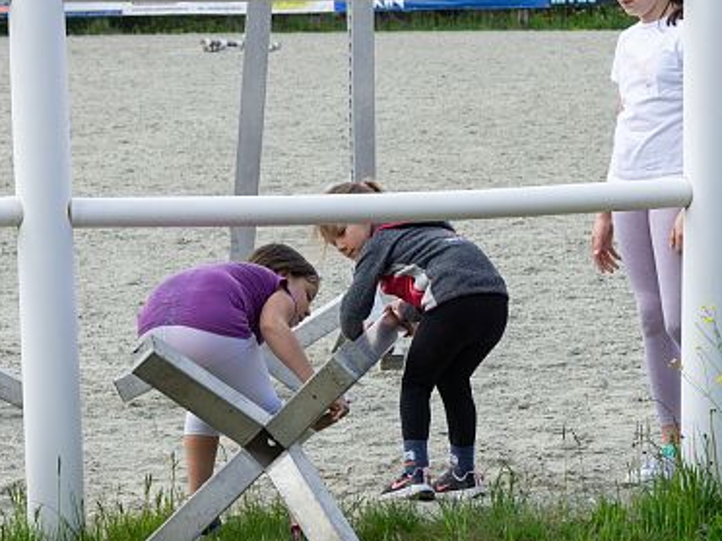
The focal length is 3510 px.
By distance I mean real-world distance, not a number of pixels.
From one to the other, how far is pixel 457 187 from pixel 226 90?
14351 millimetres

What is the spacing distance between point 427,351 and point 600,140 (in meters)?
16.8

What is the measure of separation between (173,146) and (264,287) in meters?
17.8

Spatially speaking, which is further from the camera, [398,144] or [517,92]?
[517,92]

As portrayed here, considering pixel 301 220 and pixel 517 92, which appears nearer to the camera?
pixel 301 220

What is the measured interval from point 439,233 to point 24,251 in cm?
185

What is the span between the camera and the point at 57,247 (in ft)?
24.7

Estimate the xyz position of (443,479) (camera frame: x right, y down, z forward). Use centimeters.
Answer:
(21, 55, 913)

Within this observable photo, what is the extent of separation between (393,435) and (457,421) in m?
1.53

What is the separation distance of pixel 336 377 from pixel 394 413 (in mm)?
4253

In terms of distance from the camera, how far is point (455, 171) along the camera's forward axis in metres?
23.1

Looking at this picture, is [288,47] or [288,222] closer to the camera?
[288,222]

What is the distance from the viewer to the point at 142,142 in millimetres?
26967

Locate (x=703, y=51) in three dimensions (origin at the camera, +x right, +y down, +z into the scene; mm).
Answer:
(754, -483, 7709)

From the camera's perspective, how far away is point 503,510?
7658 mm

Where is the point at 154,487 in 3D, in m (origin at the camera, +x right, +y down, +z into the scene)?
(-0.56, 0.59, 9.56)

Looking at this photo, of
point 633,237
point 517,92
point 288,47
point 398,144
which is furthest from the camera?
point 288,47

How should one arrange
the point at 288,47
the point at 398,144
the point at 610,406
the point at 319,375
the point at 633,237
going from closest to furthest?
1. the point at 319,375
2. the point at 633,237
3. the point at 610,406
4. the point at 398,144
5. the point at 288,47

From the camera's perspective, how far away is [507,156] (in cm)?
2450

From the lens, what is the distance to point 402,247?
354 inches

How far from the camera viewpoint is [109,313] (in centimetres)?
1469

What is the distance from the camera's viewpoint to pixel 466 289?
350 inches

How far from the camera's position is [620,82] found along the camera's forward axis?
9.53 metres
